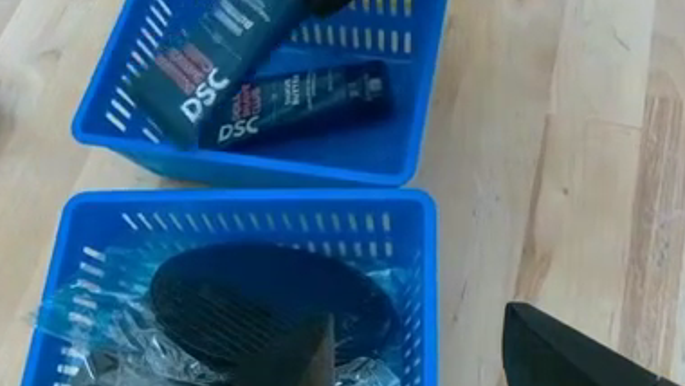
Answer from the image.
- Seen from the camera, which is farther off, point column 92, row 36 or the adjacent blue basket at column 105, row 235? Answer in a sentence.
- Between point column 92, row 36 and the adjacent blue basket at column 105, row 235, the object deeper in the scene is point column 92, row 36.
